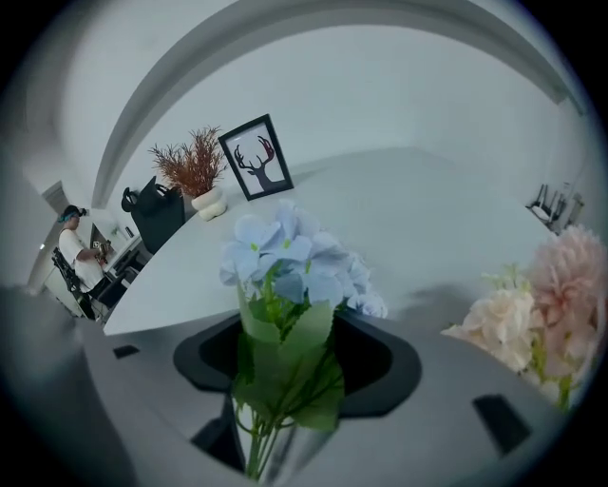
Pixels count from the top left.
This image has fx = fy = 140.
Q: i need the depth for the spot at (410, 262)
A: Roughly 128 millimetres.
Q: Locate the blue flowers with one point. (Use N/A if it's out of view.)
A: (290, 251)
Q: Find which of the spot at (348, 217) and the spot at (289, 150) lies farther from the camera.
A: It's the spot at (289, 150).
